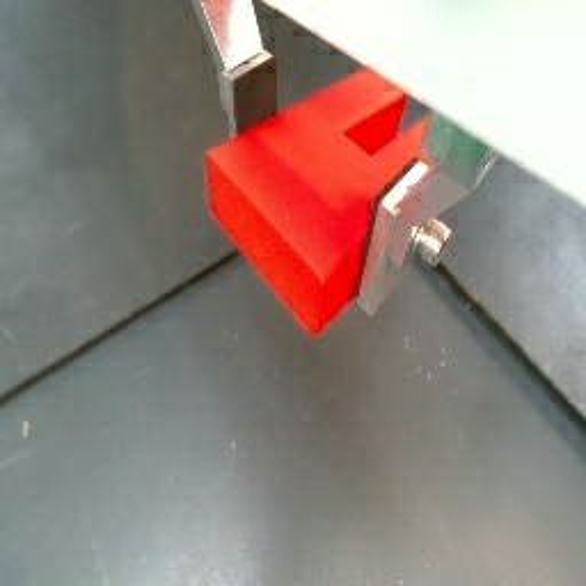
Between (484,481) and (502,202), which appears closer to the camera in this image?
(484,481)

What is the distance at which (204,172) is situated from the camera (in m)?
0.237

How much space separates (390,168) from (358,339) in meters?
0.109

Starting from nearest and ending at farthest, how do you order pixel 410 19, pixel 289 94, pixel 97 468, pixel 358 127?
1. pixel 410 19
2. pixel 358 127
3. pixel 97 468
4. pixel 289 94

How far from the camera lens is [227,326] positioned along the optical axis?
0.236 metres

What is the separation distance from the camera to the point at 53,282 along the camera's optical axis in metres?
0.205

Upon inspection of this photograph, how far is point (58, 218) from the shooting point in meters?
0.202

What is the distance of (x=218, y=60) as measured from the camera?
14.0 centimetres

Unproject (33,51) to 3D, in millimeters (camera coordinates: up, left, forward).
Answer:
(97, 134, 189)

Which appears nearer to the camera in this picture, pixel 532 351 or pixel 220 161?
pixel 220 161

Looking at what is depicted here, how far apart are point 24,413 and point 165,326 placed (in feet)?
0.281

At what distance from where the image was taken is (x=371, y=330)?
240 mm

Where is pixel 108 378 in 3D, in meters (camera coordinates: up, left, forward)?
(-0.038, 0.107, 0.215)

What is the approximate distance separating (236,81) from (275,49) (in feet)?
0.420

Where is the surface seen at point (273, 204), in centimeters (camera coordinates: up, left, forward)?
(2.5, 0.5, 13.0)

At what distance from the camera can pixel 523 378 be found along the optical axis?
0.755ft

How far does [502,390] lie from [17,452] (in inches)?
11.28

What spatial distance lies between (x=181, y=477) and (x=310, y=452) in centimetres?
7.1

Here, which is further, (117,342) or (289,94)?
(289,94)

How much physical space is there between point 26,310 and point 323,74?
230 millimetres

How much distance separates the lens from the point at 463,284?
24.7 cm

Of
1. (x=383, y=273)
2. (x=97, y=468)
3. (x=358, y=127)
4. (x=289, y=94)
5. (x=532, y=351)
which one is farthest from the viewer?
(x=289, y=94)

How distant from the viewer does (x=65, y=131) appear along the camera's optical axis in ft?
0.652
